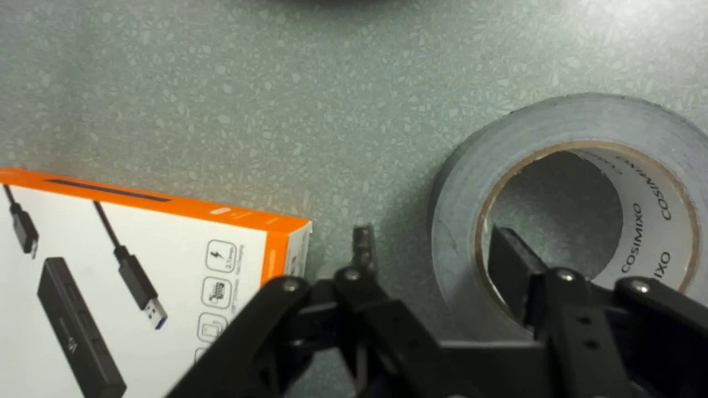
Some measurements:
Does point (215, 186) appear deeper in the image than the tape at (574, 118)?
Yes.
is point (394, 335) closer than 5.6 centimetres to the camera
No.
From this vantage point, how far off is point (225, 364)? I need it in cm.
8.8 centimetres.
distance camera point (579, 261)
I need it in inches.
8.3 inches.
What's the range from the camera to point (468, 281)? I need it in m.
0.166 metres.
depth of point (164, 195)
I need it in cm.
23.1 centimetres.
